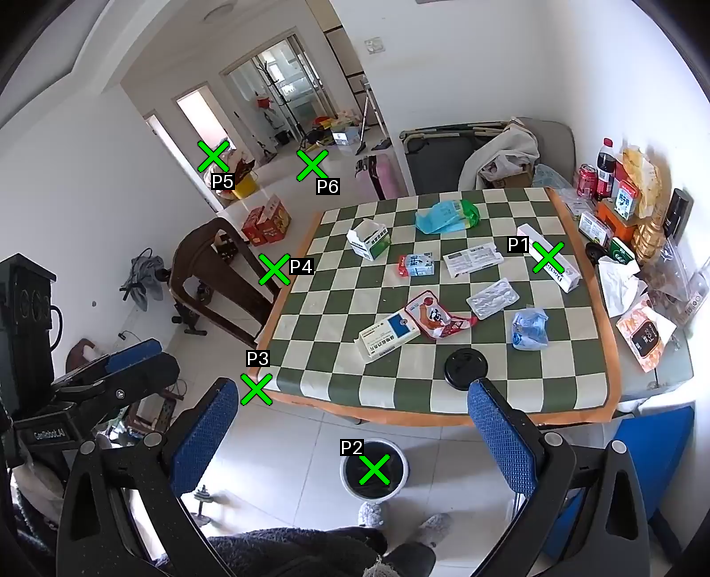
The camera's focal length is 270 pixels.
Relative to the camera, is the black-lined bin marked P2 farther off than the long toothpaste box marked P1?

yes

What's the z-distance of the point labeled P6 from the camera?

130.5 in

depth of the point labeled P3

27.1 in

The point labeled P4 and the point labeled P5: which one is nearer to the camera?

the point labeled P4

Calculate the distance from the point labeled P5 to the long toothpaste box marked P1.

160.1 in

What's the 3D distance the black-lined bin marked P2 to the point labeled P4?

67.8 in

